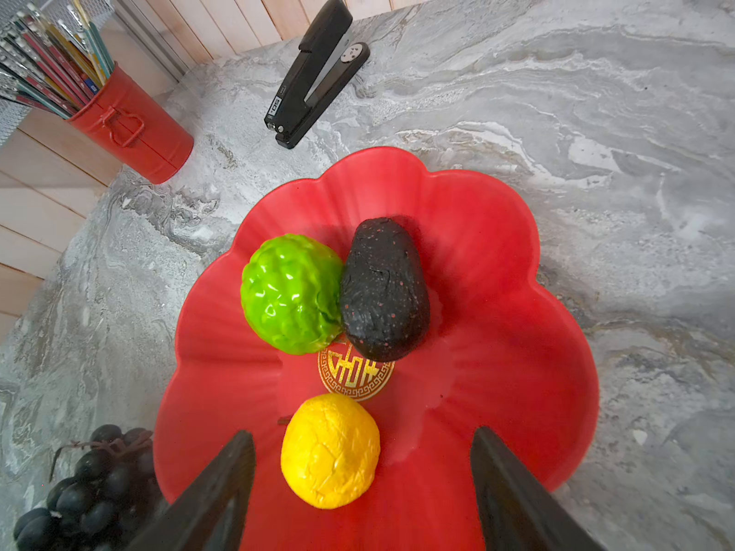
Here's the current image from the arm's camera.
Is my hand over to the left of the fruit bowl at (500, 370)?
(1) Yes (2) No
1
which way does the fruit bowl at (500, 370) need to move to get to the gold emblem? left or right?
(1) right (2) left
2
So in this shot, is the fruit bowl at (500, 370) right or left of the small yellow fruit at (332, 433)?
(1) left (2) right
2
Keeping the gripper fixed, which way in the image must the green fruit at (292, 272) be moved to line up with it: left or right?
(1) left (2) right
2
